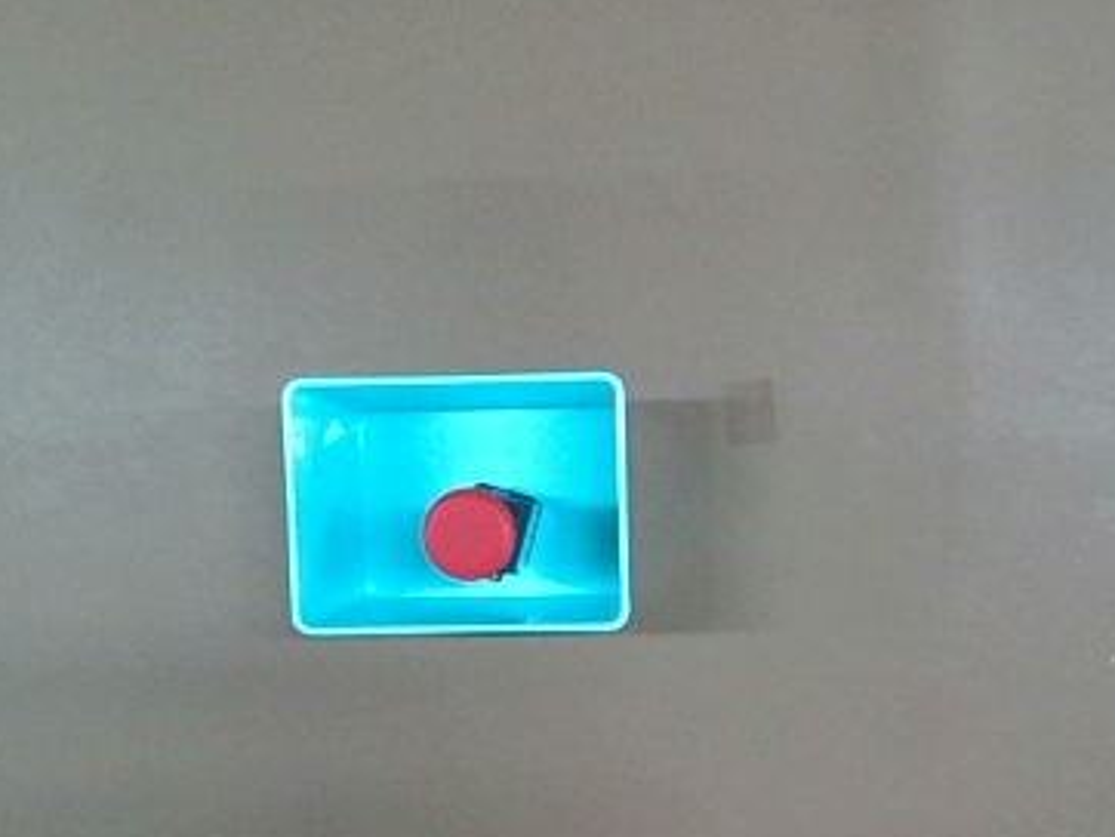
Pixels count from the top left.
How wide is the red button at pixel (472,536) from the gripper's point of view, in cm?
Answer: about 3.7 cm
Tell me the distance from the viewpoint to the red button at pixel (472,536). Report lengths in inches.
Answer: about 18.4 in
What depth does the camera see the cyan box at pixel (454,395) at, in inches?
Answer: about 20.6 in
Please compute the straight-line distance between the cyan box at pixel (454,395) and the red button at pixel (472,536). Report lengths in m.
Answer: about 0.088 m
